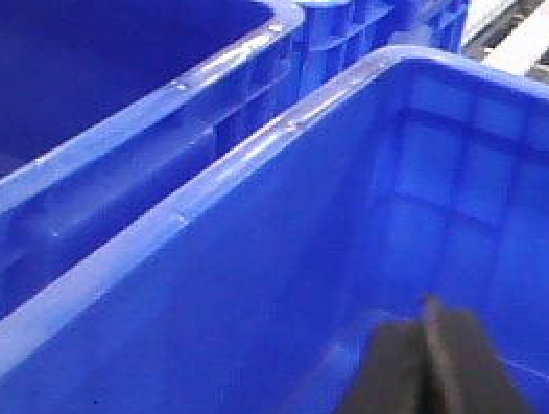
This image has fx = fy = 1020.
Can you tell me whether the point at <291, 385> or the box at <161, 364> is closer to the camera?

box at <161, 364>

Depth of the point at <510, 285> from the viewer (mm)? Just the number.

502

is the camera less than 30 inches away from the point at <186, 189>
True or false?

true

